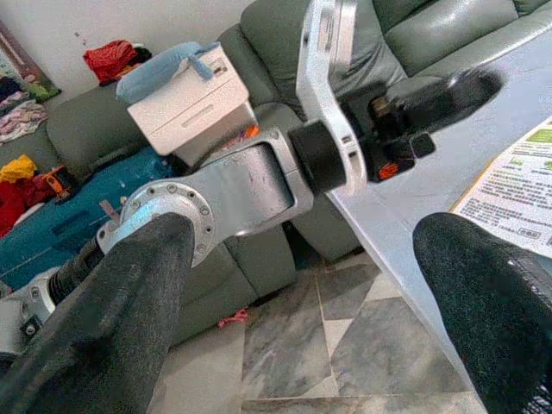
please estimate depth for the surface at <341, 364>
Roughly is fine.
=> 36 inches
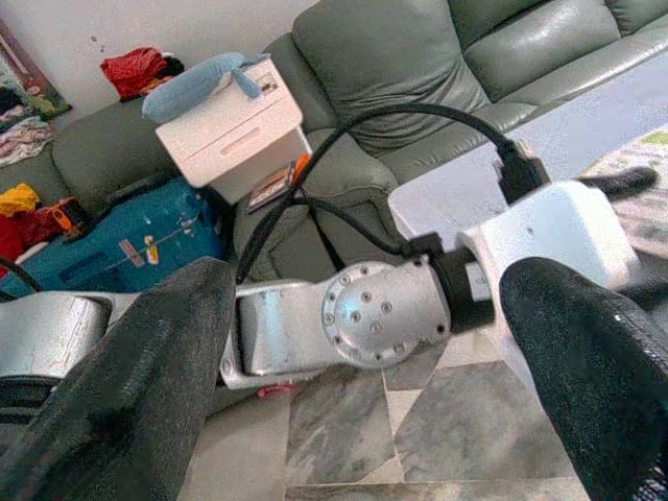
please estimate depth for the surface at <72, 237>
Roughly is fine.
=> 44 inches
